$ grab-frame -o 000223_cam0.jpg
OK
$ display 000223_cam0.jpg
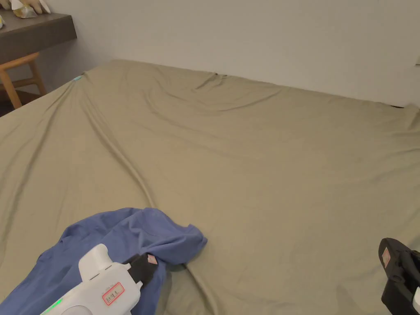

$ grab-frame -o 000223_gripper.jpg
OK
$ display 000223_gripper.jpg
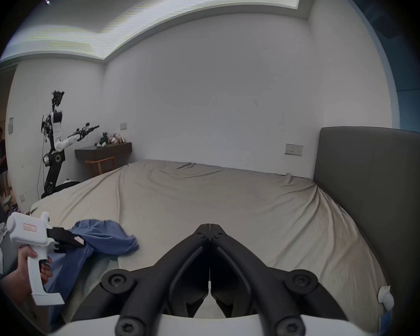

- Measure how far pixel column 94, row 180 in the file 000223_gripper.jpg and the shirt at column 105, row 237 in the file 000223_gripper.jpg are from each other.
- 90.7 cm
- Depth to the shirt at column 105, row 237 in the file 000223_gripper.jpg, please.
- 30.5 cm
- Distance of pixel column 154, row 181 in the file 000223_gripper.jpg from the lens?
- 95.1 cm
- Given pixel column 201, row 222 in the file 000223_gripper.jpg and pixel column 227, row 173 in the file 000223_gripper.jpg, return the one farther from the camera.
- Pixel column 227, row 173 in the file 000223_gripper.jpg
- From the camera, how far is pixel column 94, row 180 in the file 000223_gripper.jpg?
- 89.1 cm
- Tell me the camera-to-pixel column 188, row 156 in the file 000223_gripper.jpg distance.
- 146.1 cm
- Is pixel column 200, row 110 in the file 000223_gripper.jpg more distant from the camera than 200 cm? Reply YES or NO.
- NO
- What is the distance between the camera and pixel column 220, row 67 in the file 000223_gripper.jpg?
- 110.0 cm
